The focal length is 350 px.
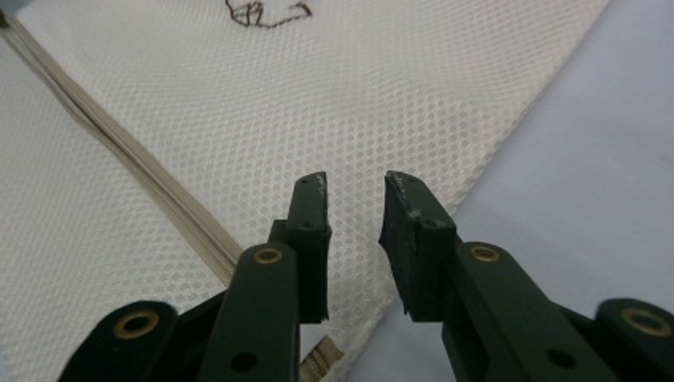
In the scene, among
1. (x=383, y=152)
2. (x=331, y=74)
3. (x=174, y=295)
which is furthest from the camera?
(x=331, y=74)

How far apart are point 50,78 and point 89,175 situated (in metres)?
0.089

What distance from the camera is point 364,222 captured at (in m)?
0.121

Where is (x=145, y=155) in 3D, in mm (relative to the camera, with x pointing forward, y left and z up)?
(165, 91, 17)

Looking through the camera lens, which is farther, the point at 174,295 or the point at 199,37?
the point at 199,37

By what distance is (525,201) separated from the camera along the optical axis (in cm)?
12.8

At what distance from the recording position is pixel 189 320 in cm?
6.1

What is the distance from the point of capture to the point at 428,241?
0.072 metres

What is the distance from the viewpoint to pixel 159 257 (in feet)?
0.425

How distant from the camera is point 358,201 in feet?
0.417

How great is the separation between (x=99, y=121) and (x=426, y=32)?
178mm

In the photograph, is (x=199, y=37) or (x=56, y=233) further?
(x=199, y=37)

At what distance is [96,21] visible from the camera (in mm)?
225

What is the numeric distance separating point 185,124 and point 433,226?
0.466 ft

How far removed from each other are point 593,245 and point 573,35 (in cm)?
10.6

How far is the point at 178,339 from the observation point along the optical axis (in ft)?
0.188

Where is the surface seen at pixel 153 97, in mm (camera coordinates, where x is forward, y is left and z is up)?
(184, 98, 50)
